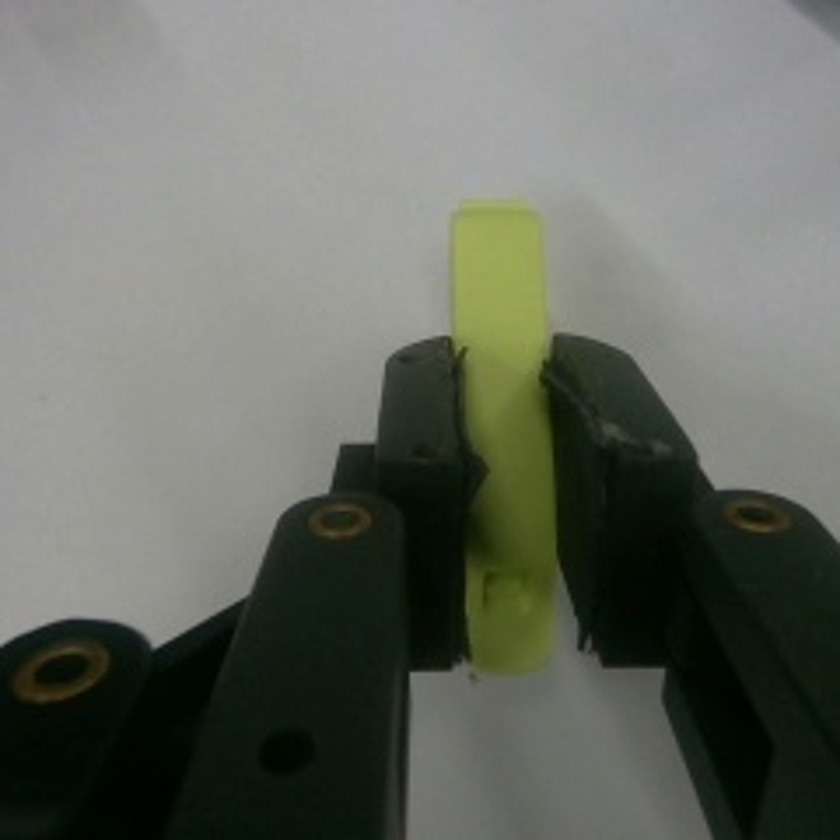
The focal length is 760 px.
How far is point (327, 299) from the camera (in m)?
0.144
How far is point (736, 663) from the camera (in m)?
0.061
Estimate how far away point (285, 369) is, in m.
0.143
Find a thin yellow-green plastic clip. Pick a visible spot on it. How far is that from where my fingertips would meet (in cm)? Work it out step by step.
Where the fingertips would meet: at (507, 463), depth ≈ 11.2 cm
Thin yellow-green plastic clip: at (502, 323), depth ≈ 9.0 cm
Ahead = object depth - fingertip depth = 9.0 - 11.2 = -2.2 cm
Right of the fingertips ≈ -0.2 cm
Down from the fingertips ≈ -1.8 cm
Distance = √(ahead² + right² + down²) = √((-2.2)² + (-0.2)² + (-1.8)²) = 2.8 cm
